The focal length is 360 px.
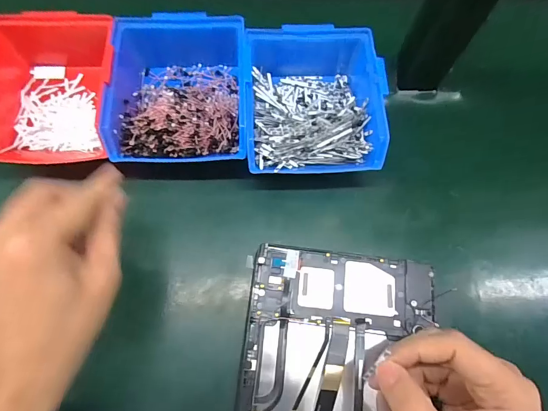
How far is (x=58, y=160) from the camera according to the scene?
33.2cm

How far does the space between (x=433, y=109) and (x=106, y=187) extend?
344 millimetres

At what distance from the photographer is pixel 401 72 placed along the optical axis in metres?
0.387

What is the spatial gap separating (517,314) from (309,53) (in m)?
0.327

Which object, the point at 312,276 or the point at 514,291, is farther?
the point at 514,291

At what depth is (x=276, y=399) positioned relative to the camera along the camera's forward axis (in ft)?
0.887

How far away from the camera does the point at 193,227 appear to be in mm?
338

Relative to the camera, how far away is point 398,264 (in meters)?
0.308

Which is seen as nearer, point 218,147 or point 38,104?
point 218,147

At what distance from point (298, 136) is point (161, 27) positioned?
0.544ft

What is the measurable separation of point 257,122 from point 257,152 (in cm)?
2.7

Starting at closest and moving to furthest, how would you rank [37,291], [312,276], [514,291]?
[37,291] → [312,276] → [514,291]

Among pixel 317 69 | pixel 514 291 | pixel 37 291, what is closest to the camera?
pixel 37 291

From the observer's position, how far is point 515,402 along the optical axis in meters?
0.204

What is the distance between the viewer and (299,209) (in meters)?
0.351

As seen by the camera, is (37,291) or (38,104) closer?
(37,291)

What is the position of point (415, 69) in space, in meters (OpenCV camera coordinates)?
(0.148, -0.142, 0.375)

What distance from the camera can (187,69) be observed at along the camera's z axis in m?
0.384

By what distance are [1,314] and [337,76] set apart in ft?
1.173

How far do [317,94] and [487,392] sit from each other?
11.68 inches

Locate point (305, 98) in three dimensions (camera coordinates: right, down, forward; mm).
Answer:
(34, -114, 379)

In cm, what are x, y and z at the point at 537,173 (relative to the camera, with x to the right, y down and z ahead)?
(27.0, -3.3, 36.7)

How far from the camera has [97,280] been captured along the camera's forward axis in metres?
0.224
